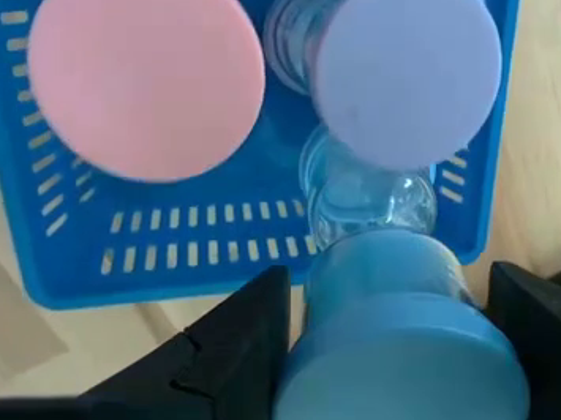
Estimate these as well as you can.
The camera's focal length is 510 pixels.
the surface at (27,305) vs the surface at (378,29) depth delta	126 mm
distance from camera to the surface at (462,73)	110 mm
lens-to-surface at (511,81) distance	218 mm
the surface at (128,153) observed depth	109 mm
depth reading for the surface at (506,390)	77 mm
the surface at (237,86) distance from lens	105 mm
